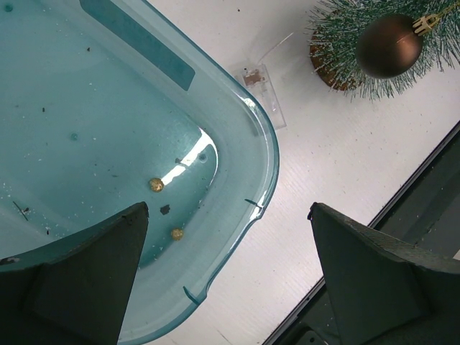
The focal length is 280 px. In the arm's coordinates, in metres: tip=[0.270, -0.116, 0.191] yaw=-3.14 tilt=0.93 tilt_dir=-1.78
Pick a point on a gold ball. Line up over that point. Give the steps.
Gold ball: at (157, 185)
Going straight down, the gripper lands at: (187, 193)
Gap right in the image ≈ -0.033 m
Gap up in the image ≈ 0.011 m
Image right, in the arm's axes = (cos(yaw), sin(yaw)) = (cos(-3.14), sin(-3.14)) = (-1.000, -0.002)
Image up, in the arm's axes = (-sin(yaw), cos(yaw)) = (0.002, -1.000)
Move = gap right · image right + gap up · image up = -0.033 · (-1.000, -0.002) + 0.011 · (0.002, -1.000) = (0.033, -0.011) m
Target = tip + move = (0.270, -0.116) + (0.033, -0.011) = (0.303, -0.127) m
Length of the move = √(0.033² + (-0.011)²) = 0.035 m
Lined up before the move (within 0.02 m)? 0.035 ≥ 0.02, so no
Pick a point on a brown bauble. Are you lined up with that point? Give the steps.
Brown bauble: at (389, 47)
Going straight down, the gripper lands at: (187, 193)
Gap right in the image ≈ 0.128 m
Gap up in the image ≈ 0.115 m
Image right, in the arm's axes = (cos(yaw), sin(yaw)) = (cos(-3.14), sin(-3.14)) = (-1.000, -0.002)
Image up, in the arm's axes = (-sin(yaw), cos(yaw)) = (0.002, -1.000)
Move = gap right · image right + gap up · image up = 0.128 · (-1.000, -0.002) + 0.115 · (0.002, -1.000) = (-0.128, -0.115) m
Target = tip + move = (0.270, -0.116) + (-0.128, -0.115) = (0.142, -0.231) m
Length of the move = √((-0.128)² + (-0.115)²) = 0.172 m
Lined up (within 0.02 m)? 0.172 ≥ 0.02, so no
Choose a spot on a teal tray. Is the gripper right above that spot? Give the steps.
Teal tray: at (113, 104)
Going straight down, the gripper lands at: (187, 193)
Gap right in the image ≈ -0.078 m
Gap up in the image ≈ 0.095 m
Image right, in the arm's axes = (cos(yaw), sin(yaw)) = (cos(-3.14), sin(-3.14)) = (-1.000, -0.002)
Image up, in the arm's axes = (-sin(yaw), cos(yaw)) = (0.002, -1.000)
Move = gap right · image right + gap up · image up = -0.078 · (-1.000, -0.002) + 0.095 · (0.002, -1.000) = (0.078, -0.095) m
Target = tip + move = (0.270, -0.116) + (0.078, -0.095) = (0.348, -0.211) m
Length of the move = √(0.078² + (-0.095)²) = 0.123 m
Lined up (within 0.02 m)? 0.123 ≥ 0.02, so no
